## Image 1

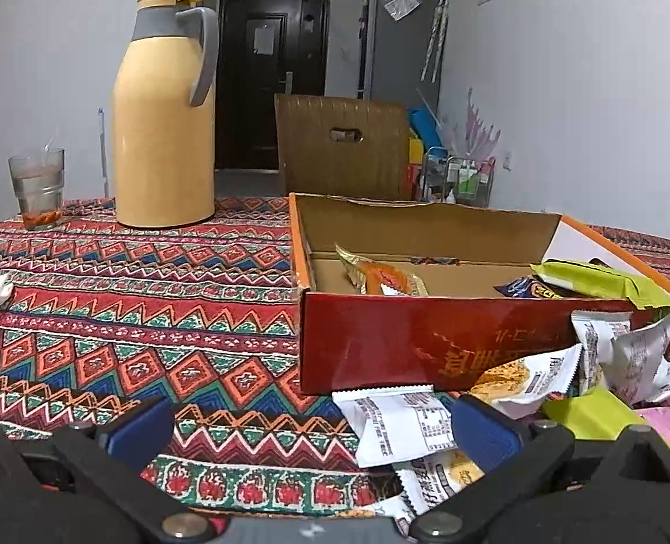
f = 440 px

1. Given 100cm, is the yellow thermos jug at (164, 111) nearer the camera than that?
yes
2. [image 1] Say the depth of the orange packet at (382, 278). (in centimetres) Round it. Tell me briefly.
36cm or so.
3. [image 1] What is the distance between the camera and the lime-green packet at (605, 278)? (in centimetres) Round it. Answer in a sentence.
It's roughly 29cm from the lens.
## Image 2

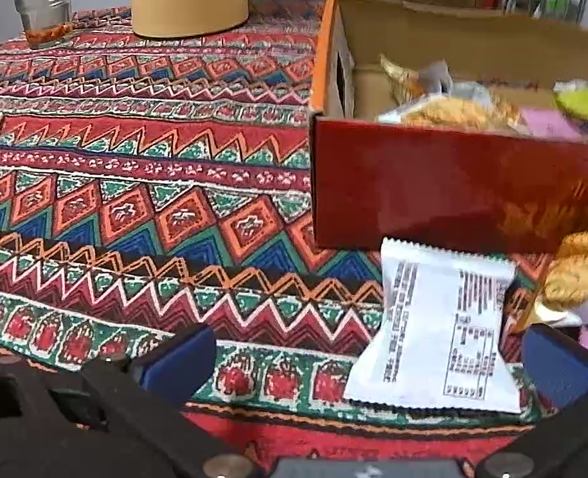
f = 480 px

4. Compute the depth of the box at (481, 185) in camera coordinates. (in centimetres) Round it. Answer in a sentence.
The depth is 19cm.
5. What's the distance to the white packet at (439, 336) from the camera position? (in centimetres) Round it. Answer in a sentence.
I'd estimate 17cm.
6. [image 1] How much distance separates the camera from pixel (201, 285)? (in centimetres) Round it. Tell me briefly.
Looks like 38cm.
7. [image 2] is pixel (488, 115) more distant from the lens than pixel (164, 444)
yes
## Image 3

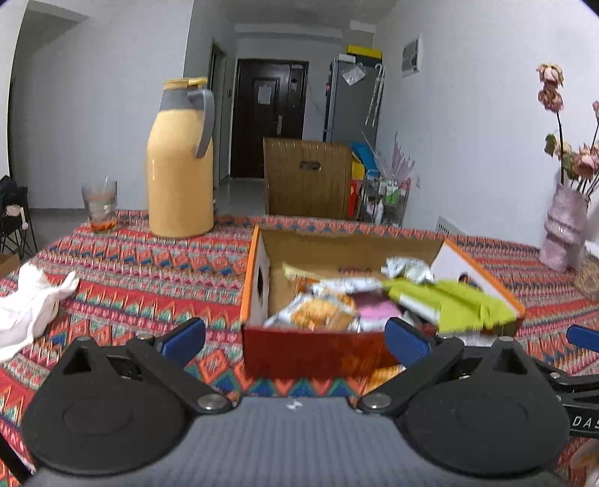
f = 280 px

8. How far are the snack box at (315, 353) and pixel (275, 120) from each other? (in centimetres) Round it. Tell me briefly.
Around 462cm, point to point.
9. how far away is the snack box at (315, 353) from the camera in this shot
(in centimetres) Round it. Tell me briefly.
22cm.
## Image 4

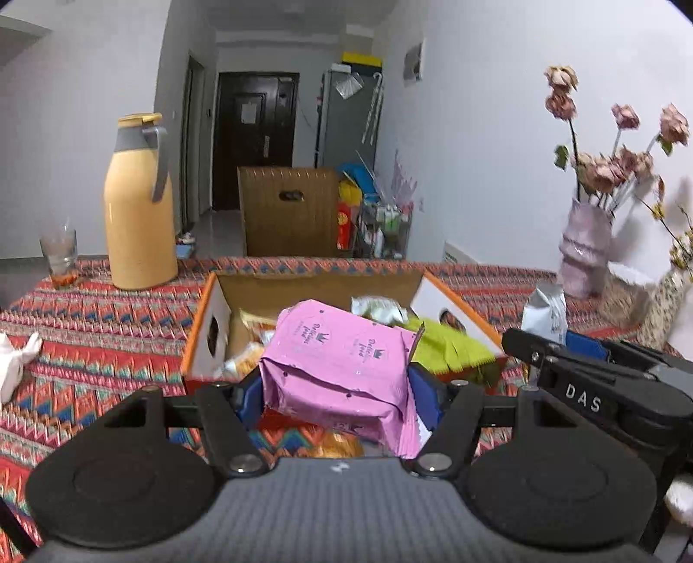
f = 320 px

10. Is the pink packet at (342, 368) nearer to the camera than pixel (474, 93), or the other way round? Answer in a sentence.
I'd say the pink packet at (342, 368).
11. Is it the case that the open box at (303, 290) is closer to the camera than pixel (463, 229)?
yes
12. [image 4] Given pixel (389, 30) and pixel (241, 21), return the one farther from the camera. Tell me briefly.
Pixel (241, 21), I'd say.
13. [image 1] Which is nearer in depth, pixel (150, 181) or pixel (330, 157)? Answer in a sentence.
Pixel (150, 181) is closest.
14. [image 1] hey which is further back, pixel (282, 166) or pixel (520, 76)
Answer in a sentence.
My answer is pixel (520, 76).
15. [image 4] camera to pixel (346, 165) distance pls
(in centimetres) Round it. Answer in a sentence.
The camera is 279cm from pixel (346, 165).
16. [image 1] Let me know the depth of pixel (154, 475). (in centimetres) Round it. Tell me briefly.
About 18cm.
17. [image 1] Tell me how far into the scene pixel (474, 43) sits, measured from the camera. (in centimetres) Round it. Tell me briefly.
Depth: 216cm.
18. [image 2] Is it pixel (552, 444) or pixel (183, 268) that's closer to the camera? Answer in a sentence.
Pixel (552, 444) is in front.
